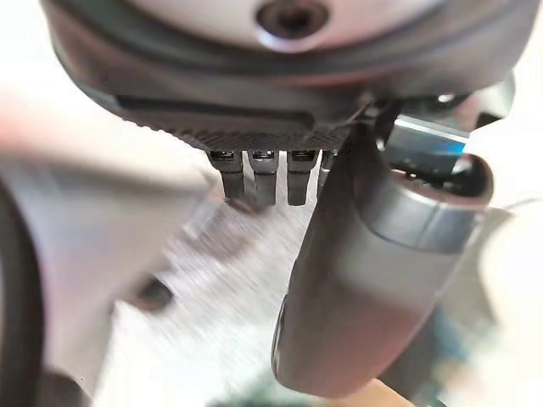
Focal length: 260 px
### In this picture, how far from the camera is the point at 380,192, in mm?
About 53 millimeters

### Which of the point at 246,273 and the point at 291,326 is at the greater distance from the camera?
The point at 246,273

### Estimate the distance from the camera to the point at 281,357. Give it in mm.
About 98 millimeters

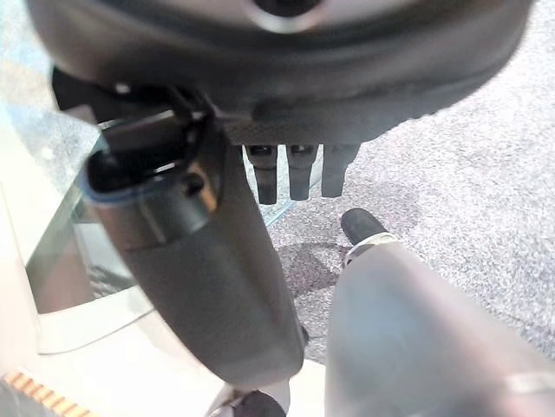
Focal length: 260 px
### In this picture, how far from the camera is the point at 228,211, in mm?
About 72 millimeters

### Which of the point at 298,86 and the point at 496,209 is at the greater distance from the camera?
The point at 496,209

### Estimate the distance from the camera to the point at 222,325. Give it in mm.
About 86 millimeters

